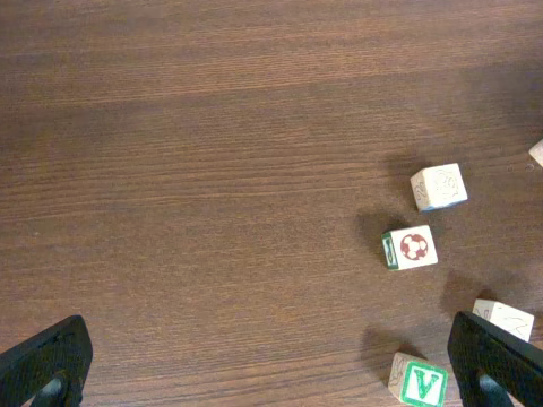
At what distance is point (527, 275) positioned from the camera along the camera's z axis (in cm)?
30.3

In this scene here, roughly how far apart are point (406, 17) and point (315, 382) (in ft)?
1.136

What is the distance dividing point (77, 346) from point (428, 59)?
0.367 m

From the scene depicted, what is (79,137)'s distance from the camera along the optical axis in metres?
0.341

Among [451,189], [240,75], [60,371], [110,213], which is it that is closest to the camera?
[60,371]

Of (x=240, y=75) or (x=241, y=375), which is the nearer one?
(x=241, y=375)

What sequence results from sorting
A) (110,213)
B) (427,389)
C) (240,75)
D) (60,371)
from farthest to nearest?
(240,75), (110,213), (427,389), (60,371)

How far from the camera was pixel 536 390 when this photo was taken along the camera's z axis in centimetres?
6.5

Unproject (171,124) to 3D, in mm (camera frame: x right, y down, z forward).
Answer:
(-93, -73, 341)

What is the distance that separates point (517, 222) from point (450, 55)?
0.544 feet

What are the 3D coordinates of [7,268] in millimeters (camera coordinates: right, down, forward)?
(-230, 57, 317)

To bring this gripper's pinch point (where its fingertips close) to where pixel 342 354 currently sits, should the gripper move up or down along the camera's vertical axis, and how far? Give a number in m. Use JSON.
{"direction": "down", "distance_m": 0.088}

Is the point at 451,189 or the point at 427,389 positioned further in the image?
the point at 451,189

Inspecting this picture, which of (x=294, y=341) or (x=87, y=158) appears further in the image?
(x=87, y=158)

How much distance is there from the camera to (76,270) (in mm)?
315

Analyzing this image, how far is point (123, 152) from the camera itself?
337mm

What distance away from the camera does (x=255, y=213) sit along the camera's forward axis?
321 millimetres

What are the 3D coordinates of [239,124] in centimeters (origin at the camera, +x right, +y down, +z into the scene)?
(-3.0, -7.2, 33.9)

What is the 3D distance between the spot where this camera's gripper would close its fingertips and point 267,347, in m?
0.219

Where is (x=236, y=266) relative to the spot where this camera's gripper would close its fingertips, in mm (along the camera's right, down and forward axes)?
(-29, 19, 217)

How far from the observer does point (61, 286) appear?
1.026ft

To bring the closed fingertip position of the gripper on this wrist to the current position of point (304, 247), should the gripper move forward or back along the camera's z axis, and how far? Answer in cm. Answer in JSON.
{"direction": "forward", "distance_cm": 21.9}

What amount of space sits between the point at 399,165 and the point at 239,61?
0.180m

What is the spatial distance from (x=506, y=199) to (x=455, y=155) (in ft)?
0.187

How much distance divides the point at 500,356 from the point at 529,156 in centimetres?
31.8

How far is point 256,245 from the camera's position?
31.5 centimetres

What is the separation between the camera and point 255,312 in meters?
0.304
